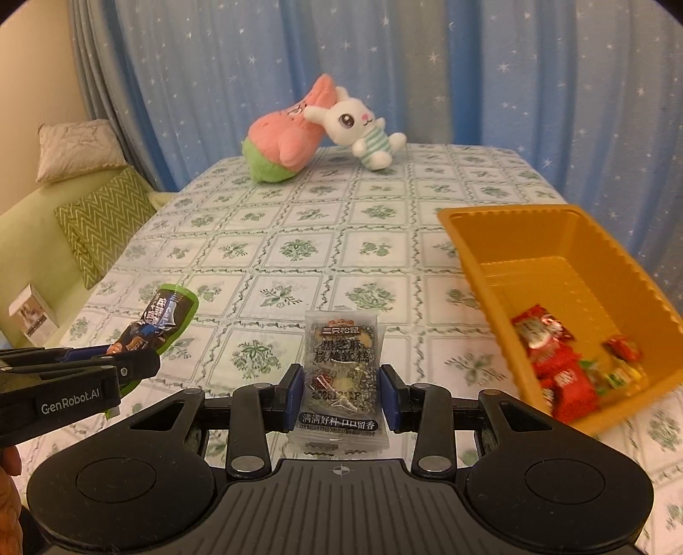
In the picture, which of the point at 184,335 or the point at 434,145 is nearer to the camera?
the point at 184,335

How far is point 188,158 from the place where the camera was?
1.131 metres

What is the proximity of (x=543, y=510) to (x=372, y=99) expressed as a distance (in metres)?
0.904

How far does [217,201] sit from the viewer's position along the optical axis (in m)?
0.559

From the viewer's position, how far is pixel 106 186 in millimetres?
967

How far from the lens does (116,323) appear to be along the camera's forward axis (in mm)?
344

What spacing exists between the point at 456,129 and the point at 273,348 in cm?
72.8

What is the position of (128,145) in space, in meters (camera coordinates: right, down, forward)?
(-0.941, -0.668, 1.078)

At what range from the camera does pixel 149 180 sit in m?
1.211

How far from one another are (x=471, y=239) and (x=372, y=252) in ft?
0.392

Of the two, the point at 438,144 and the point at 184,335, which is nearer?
the point at 184,335

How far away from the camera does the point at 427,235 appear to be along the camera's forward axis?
1.308 feet

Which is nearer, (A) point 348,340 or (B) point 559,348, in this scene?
(A) point 348,340

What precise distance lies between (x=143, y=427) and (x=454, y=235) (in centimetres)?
29.0

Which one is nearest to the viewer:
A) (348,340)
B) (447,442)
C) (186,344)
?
(447,442)

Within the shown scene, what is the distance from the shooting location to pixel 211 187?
625 millimetres

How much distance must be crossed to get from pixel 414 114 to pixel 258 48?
1.683 ft

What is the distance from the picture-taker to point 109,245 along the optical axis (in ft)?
3.189

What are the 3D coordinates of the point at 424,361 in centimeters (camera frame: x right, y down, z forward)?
(7.3, 5.6, 26.5)

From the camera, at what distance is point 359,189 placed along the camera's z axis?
510 millimetres

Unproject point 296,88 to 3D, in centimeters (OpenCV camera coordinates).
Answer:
(-13.1, -63.2, 82.3)

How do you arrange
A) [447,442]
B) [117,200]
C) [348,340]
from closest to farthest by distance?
[447,442] < [348,340] < [117,200]

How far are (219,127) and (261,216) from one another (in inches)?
28.90
